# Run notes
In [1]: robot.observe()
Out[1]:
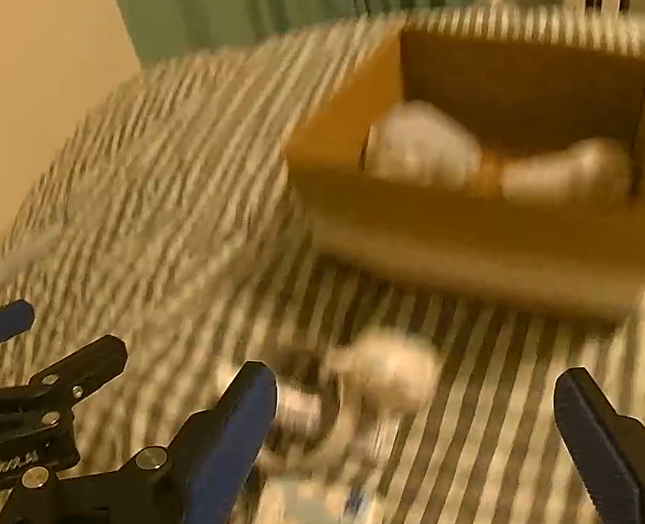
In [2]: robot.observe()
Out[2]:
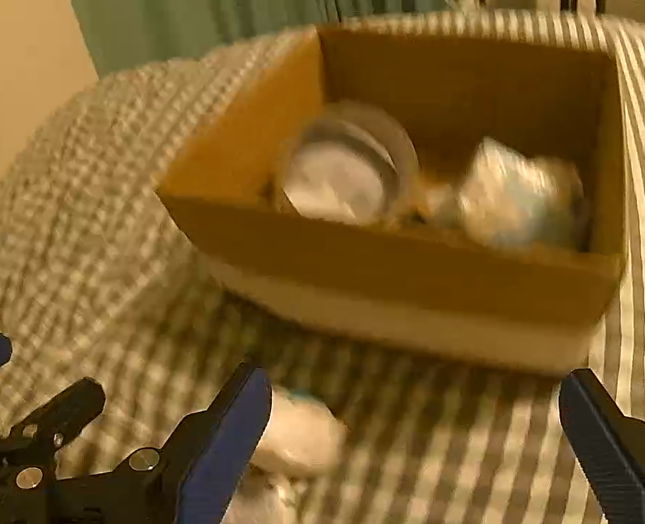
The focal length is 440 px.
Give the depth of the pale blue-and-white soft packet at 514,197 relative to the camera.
218mm
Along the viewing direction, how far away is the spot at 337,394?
246mm
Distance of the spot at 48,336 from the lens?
362mm
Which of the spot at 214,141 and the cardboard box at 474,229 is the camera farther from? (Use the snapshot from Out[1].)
the spot at 214,141
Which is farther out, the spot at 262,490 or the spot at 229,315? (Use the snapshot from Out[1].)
the spot at 229,315
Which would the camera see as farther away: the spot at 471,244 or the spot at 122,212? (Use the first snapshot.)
the spot at 122,212
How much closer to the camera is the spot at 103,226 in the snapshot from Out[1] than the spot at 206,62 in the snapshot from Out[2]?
154mm
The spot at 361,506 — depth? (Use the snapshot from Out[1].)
217mm
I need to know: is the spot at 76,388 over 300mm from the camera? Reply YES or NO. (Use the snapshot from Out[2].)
NO
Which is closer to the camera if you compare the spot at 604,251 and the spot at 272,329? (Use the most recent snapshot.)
the spot at 604,251
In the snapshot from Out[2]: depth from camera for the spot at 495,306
165mm
